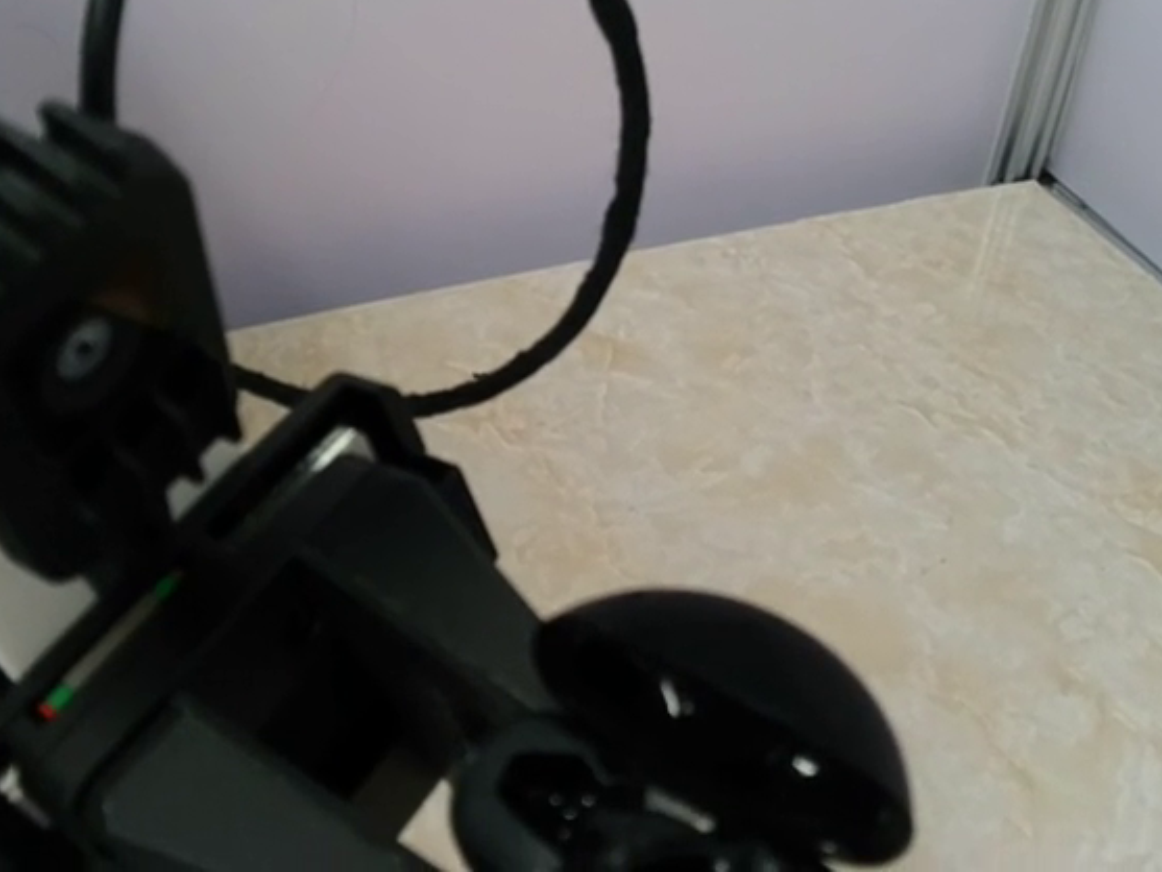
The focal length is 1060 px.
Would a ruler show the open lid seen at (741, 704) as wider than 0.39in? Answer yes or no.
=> yes
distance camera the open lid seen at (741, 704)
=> 10cm
